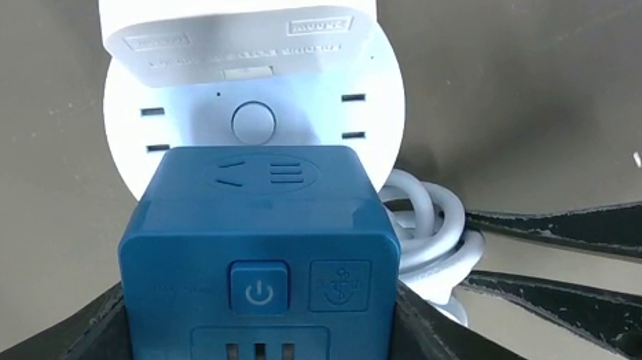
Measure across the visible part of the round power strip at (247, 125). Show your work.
Physical size ≈ 9.9 cm
Opposite edges: (108, 143), (403, 105)
Apparent size = √((403 - 108)² + (143 - 105)²) = 297 px
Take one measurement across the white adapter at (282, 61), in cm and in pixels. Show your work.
Physical size ≈ 9.1 cm
Opposite edges: (108, 69), (394, 57)
Apparent size = √((394 - 108)² + (69 - 57)²) = 286 px
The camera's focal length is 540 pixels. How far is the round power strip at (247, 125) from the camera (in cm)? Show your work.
Distance from the camera = focal length × physical size / apparent size = 540 × 9.9 / 297 = 18.0 cm
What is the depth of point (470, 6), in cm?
19.4
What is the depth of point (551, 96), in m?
0.211
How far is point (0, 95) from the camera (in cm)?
20.3
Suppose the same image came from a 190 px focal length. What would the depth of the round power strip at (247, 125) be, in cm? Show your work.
Distance from the camera = focal length × physical size / apparent size = 190 × 9.9 / 297 = 6.3 cm
